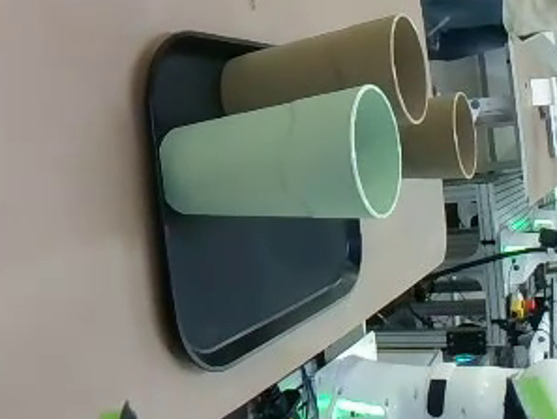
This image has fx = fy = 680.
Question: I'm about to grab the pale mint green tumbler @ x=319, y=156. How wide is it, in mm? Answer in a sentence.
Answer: The width across the pale mint green tumbler @ x=319, y=156 works out to 71 mm.

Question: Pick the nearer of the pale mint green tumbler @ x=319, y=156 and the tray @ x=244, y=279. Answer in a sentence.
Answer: Out of the pale mint green tumbler @ x=319, y=156 and the tray @ x=244, y=279, closest to the camera is the pale mint green tumbler.

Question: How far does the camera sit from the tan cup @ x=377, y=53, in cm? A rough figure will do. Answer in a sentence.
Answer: The range from the camera to the tan cup @ x=377, y=53 is 49 cm.

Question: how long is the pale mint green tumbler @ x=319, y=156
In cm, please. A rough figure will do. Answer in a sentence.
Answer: Tip to tip, the pale mint green tumbler @ x=319, y=156 measures about 17 cm.

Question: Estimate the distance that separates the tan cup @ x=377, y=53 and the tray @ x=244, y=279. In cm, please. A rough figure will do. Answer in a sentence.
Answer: The segment joining the tan cup @ x=377, y=53 and the tray @ x=244, y=279 has a length of 22 cm.

